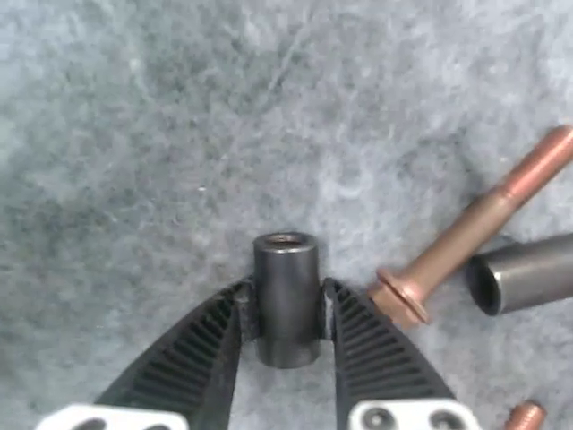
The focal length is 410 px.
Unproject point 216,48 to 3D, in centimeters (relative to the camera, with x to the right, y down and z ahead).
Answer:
(-1.8, -4.4, 11.1)

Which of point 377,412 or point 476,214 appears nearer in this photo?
point 377,412

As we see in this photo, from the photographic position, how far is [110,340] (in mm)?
129

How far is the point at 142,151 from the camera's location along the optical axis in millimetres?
116

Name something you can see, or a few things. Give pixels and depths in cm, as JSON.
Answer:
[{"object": "loose sleeve", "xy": [524, 270], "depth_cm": 12.2}, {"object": "bolt", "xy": [474, 225], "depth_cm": 12.3}]

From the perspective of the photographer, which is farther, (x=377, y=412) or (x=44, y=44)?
(x=44, y=44)

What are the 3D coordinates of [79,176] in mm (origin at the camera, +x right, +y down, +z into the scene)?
(-58, -10, 115)

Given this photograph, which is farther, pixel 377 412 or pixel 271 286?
pixel 271 286

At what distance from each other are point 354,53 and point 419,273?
2.67 inches

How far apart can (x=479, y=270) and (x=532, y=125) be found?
48 millimetres

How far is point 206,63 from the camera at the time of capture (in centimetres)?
11.1

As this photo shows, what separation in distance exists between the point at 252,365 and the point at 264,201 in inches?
2.19

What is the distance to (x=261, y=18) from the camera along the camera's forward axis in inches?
4.34

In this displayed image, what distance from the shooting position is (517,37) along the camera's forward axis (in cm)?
11.9

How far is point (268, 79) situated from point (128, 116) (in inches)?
1.58

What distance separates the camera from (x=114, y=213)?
12.0 centimetres

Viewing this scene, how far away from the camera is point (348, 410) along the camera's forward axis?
79mm

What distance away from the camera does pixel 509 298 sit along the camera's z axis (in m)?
0.122
